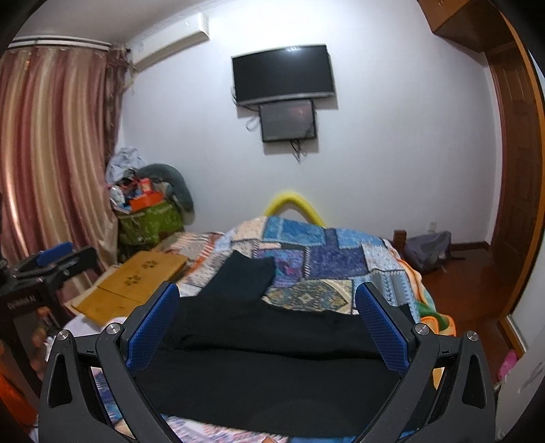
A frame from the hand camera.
Query: Which is nearer in depth, the spot at x=231, y=165 or the spot at x=328, y=314? Use a full sentence.
Result: Of the two, the spot at x=231, y=165 and the spot at x=328, y=314, the one nearest the camera is the spot at x=328, y=314.
Query: What's the distance to the spot at x=108, y=222 from the camera position? Use a full sentence.
Result: Measured from the camera, the spot at x=108, y=222 is 57.1 inches away.
Query: The spot at x=310, y=75 closer than the spot at x=306, y=348? Yes or no?
Result: no
